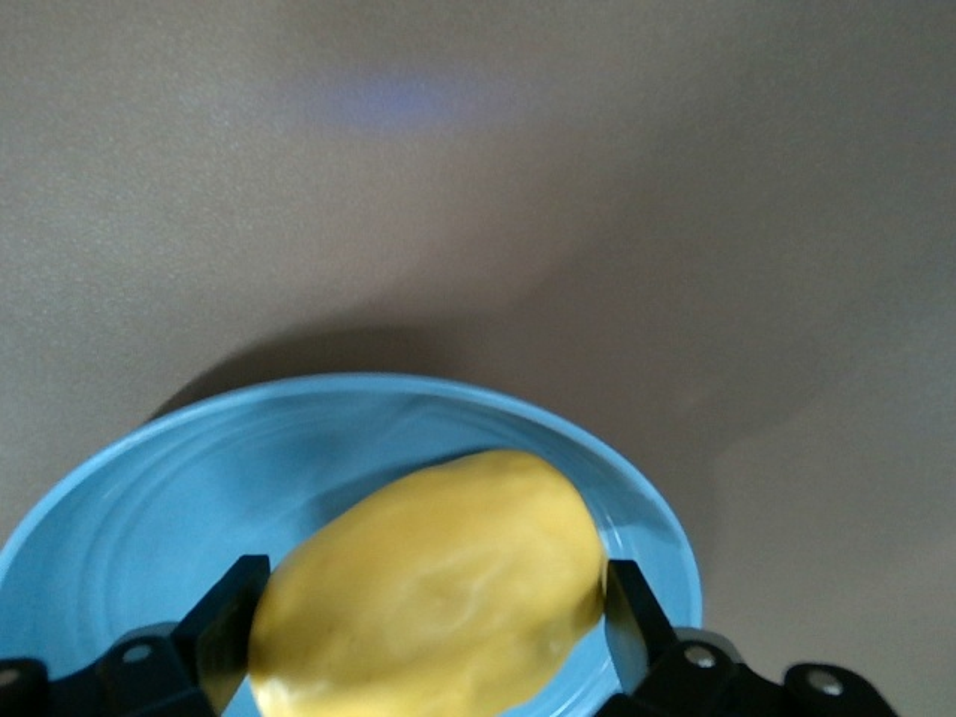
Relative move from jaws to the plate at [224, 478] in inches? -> 2.3 inches to the left, 1.2 inches up and 0.3 inches back in the gripper frame.
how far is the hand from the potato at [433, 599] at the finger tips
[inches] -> I'd put it at 1.4 inches.
